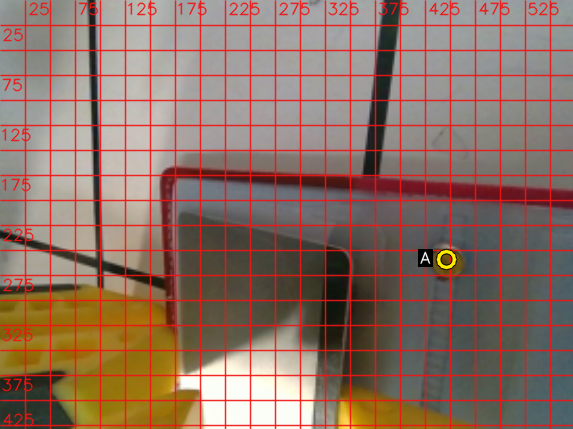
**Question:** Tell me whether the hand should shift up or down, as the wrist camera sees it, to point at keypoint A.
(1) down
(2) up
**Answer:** 2

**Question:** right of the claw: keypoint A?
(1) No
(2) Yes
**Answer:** 2

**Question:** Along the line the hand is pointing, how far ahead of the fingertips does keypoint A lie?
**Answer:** 9 millimeters

